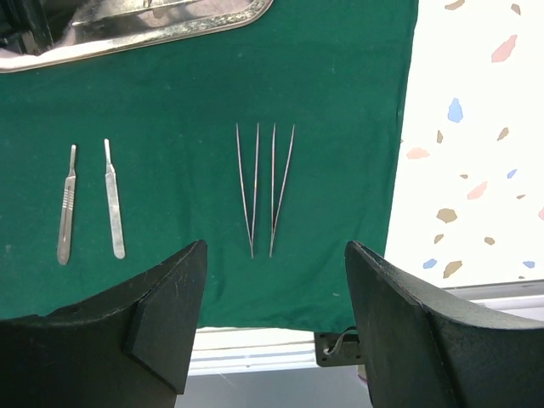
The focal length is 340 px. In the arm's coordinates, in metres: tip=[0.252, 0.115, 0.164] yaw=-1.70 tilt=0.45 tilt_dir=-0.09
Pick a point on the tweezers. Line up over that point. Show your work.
Tweezers: pixel (272, 187)
Spot straight below the gripper: (280, 156)
Offset right in the picture ≈ -0.007 m
Offset up in the picture ≈ -0.028 m
Picture right, in the arm's axes = (cos(yaw), sin(yaw)) = (cos(-1.70), sin(-1.70)) = (-0.129, -0.992)
Picture up, in the arm's axes = (-sin(yaw), cos(yaw)) = (0.992, -0.129)
Move = offset right · picture right + offset up · picture up = -0.007 · (-0.129, -0.992) + (-0.028) · (0.992, -0.129) = (-0.027, 0.011) m
Target = tip + move = (0.252, 0.115) + (-0.027, 0.011) = (0.225, 0.126) m
Distance to move = √((-0.027)² + 0.011²) = 0.029 m
Lined up already (within 0.02 m)? 0.029 ≥ 0.02, so no
